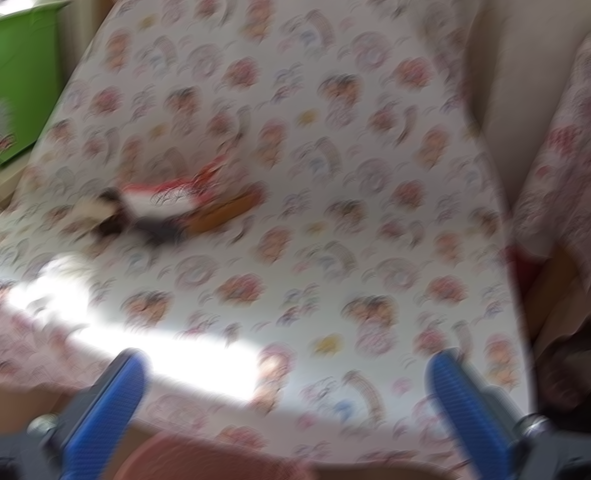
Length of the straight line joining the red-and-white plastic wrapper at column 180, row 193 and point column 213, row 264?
6.8 centimetres
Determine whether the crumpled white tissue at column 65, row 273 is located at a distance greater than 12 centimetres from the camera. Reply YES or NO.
YES
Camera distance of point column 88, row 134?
33.9 centimetres
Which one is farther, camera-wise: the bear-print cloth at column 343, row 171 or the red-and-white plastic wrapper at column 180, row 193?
the bear-print cloth
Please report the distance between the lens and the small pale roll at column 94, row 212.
29.8 centimetres
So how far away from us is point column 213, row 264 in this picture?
27.6 centimetres
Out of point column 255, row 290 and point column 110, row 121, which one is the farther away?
point column 110, row 121
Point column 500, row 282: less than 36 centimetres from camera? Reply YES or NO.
YES
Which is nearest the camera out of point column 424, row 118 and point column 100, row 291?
point column 100, row 291
